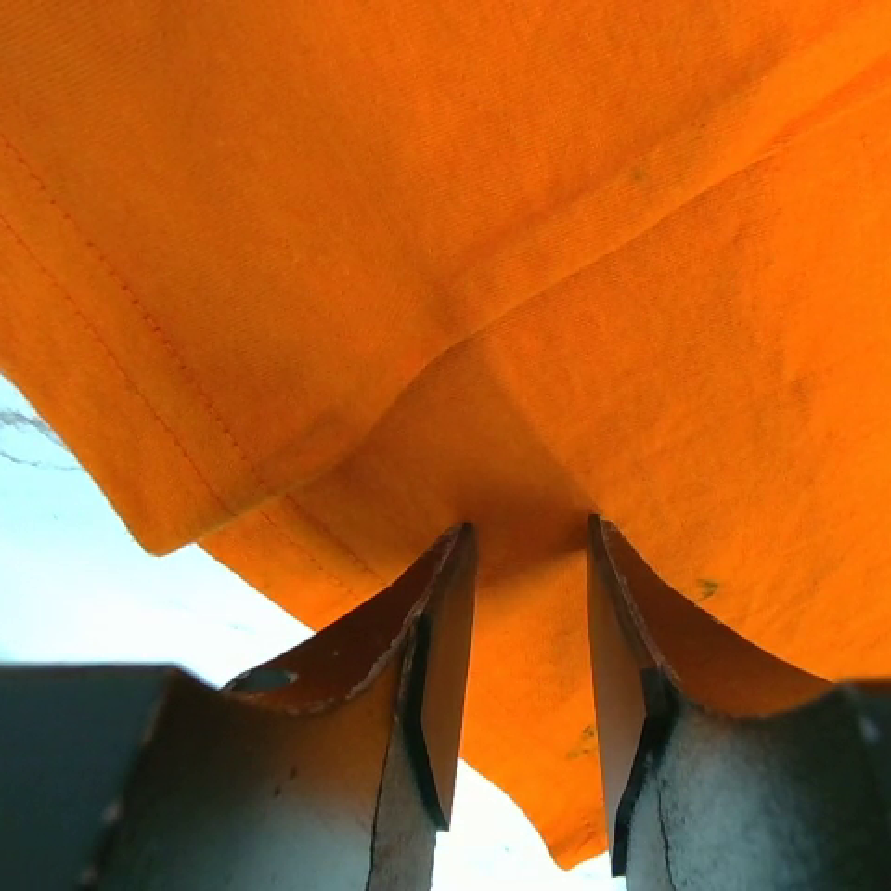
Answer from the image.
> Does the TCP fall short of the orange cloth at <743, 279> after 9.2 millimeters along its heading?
yes
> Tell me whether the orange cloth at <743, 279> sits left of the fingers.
no
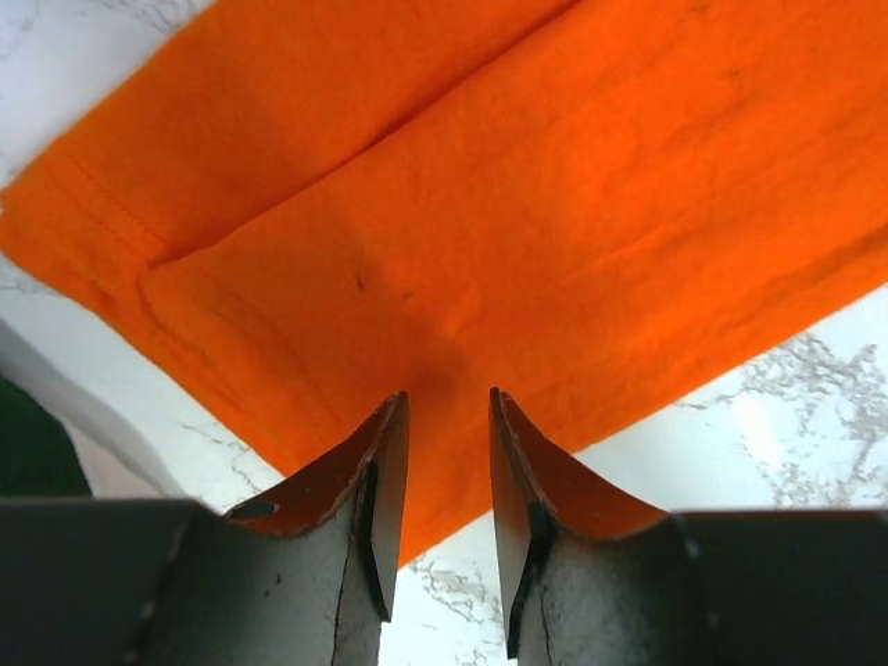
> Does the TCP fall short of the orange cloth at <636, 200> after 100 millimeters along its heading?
no
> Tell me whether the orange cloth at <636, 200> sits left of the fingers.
no
